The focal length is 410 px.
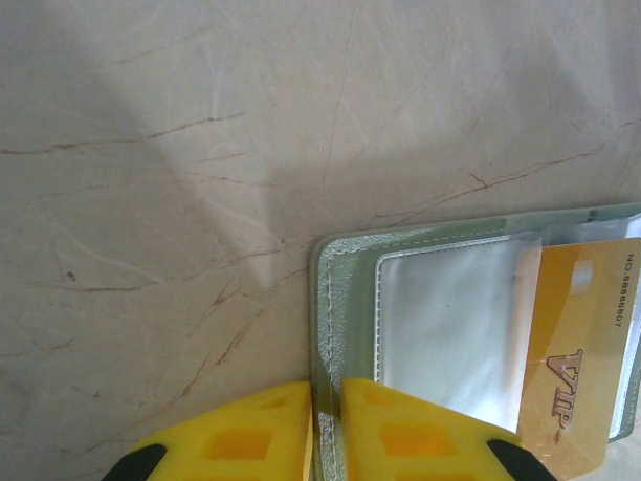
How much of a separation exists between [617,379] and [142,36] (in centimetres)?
16.7

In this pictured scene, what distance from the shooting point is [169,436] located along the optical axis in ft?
0.21

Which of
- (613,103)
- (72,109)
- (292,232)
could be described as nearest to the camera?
(72,109)

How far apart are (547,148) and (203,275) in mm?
106

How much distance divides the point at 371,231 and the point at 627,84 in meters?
0.12

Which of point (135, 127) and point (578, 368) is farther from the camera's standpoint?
point (578, 368)

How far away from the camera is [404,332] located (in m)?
0.10

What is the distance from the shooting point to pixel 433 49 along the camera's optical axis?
0.306 ft

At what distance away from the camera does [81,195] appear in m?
0.06

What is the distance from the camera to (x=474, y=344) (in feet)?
0.36

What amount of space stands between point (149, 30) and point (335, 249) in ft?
0.17

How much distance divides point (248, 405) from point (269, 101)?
2.22 inches

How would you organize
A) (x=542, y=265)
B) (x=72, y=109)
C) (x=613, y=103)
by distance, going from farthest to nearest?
(x=613, y=103) → (x=542, y=265) → (x=72, y=109)

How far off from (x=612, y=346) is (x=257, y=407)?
0.397 feet

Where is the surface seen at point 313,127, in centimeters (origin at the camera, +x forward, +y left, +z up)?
(8.1, 0.1, 2.2)

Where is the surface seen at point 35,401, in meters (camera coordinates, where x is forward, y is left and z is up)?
(0.065, 0.046, -0.026)

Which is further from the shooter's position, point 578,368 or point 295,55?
point 578,368

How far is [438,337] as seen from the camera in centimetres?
10.4

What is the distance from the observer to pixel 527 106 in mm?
114

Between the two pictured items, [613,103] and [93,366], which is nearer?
[93,366]

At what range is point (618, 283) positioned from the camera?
12.7cm

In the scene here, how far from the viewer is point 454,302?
0.344ft

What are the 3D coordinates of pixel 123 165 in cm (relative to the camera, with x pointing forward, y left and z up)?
(6.5, 3.1, 1.2)
